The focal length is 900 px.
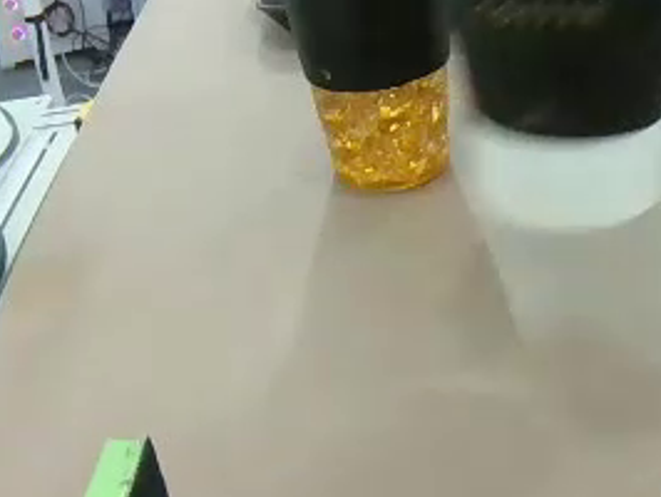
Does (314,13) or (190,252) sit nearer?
(314,13)

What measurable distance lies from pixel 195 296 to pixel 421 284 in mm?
93

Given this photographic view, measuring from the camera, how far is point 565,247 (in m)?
0.357

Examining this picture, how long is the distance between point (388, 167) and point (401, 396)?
0.134 meters

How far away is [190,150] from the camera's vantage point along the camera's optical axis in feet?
1.567

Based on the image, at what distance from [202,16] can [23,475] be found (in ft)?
1.455

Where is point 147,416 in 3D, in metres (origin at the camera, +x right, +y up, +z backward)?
(-0.066, -0.059, -0.312)

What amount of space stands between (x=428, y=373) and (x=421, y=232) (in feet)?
0.293

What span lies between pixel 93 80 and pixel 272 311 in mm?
2589

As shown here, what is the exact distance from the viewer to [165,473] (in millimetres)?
288

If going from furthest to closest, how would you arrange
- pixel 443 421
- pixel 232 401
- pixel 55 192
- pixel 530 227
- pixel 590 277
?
pixel 55 192 → pixel 530 227 → pixel 590 277 → pixel 232 401 → pixel 443 421

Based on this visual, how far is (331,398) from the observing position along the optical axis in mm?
307

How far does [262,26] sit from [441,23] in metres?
0.273

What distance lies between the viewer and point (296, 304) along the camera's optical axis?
1.156 ft

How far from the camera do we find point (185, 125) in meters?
0.505

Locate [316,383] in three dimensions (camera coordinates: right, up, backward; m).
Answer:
(-0.006, -0.047, -0.314)

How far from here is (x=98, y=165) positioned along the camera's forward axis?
1.570ft

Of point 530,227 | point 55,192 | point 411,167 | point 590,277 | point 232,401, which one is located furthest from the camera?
point 55,192

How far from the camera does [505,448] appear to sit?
0.274 metres

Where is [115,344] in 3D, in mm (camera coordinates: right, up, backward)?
(-85, -38, -348)

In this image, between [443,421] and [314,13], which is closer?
[443,421]

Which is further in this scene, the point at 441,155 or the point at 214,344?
the point at 441,155

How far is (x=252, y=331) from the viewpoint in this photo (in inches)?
13.54
